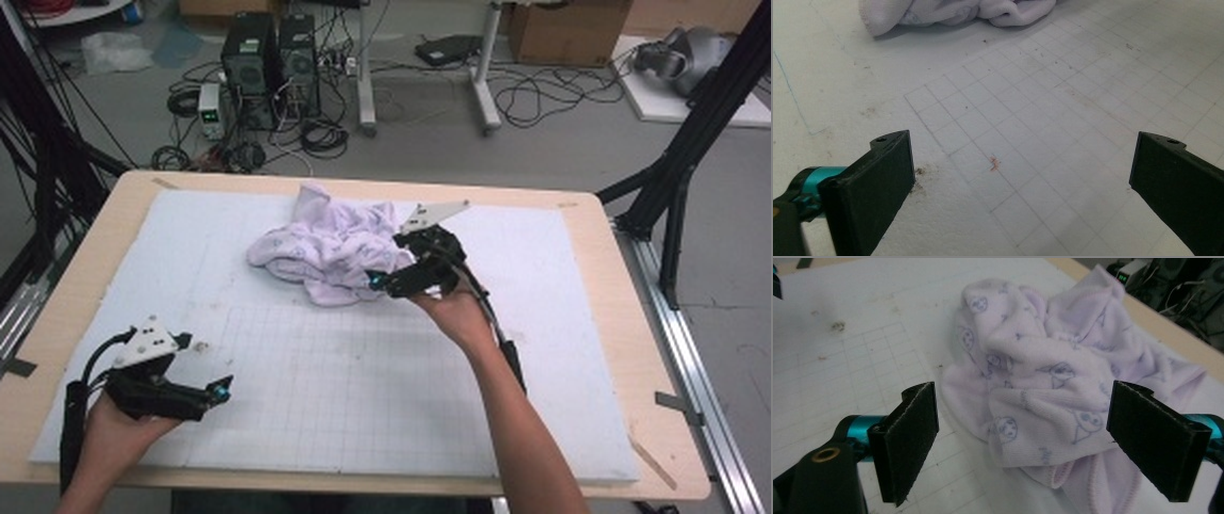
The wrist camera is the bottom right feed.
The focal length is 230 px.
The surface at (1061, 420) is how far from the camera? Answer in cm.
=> 15.5
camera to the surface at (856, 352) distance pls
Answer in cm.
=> 26.4
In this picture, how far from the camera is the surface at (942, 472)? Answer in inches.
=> 7.1
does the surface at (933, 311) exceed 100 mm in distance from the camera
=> Yes
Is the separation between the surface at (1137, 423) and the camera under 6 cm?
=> No
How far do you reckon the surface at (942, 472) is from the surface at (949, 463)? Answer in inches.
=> 0.3
